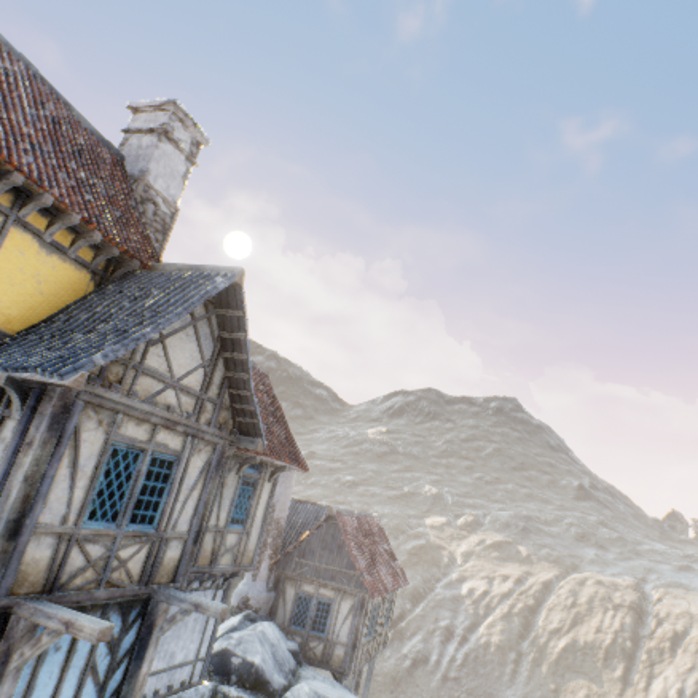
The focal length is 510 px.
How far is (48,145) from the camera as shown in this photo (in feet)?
32.3

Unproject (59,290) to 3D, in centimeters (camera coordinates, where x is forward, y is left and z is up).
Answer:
(970, 499, 100)

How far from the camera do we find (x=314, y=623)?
824 inches

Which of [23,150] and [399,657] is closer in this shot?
[23,150]

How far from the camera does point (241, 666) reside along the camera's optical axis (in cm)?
1676

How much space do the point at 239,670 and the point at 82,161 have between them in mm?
15300

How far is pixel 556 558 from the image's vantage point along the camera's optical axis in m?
61.7

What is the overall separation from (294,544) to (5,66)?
60.0 ft

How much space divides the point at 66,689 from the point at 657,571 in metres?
74.1

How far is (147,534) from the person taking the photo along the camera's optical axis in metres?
9.47

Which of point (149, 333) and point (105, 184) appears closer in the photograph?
point (149, 333)

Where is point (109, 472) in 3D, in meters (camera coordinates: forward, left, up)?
(8.68, 3.77, -2.01)

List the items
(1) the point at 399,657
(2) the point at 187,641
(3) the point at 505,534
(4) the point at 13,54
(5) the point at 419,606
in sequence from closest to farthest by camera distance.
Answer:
1. (4) the point at 13,54
2. (2) the point at 187,641
3. (1) the point at 399,657
4. (5) the point at 419,606
5. (3) the point at 505,534

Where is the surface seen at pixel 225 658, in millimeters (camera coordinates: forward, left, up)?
(17116, 3930, -10211)

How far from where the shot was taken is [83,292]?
1015 centimetres

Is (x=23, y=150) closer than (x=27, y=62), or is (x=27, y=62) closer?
(x=23, y=150)

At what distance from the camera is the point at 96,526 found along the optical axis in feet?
28.1

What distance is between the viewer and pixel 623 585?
52.1 m

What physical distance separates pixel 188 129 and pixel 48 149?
15.8 ft

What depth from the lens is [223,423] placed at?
11175mm

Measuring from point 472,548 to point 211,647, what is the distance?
55719mm

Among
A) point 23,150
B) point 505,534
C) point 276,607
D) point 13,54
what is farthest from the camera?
point 505,534

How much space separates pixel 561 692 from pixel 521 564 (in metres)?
21.7
